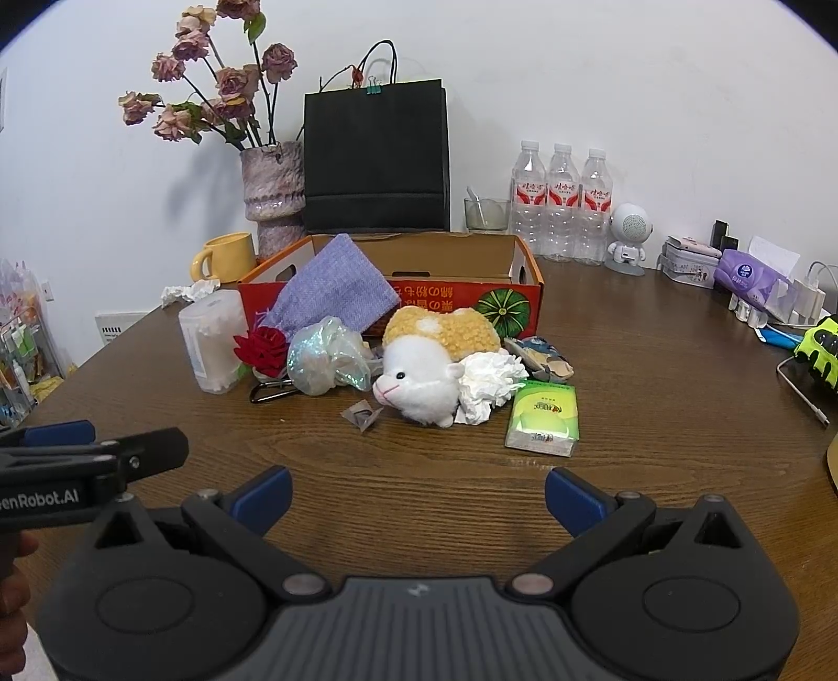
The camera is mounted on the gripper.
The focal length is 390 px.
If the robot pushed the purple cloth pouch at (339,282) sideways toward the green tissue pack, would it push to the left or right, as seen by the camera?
Right
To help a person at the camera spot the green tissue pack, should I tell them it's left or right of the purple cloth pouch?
Right
